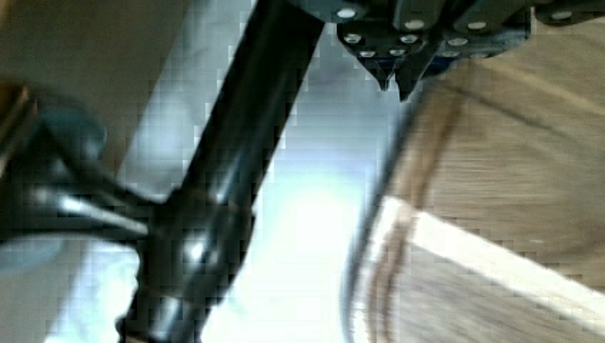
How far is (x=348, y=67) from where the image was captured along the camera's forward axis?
209 mm

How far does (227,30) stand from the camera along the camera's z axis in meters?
0.208

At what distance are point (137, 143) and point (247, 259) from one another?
0.072 m

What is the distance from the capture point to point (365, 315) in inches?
7.47

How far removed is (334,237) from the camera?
200 millimetres

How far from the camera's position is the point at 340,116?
207mm

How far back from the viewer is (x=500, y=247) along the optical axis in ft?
0.623

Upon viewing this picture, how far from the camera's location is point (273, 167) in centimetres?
20.3

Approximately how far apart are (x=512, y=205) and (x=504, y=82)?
0.055 meters

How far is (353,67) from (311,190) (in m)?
0.062

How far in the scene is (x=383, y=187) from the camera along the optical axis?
0.200 m

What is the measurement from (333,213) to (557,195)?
98 mm

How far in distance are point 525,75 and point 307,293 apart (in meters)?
0.139

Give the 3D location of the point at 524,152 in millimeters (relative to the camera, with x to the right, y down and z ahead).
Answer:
(95, -6, 195)

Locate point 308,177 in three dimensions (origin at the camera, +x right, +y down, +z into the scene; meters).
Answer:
(0.000, 0.005, 0.203)

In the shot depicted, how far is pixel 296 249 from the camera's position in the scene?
0.198 metres

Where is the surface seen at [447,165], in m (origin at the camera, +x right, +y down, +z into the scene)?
(0.061, -0.001, 0.193)

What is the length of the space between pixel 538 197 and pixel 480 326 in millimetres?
61
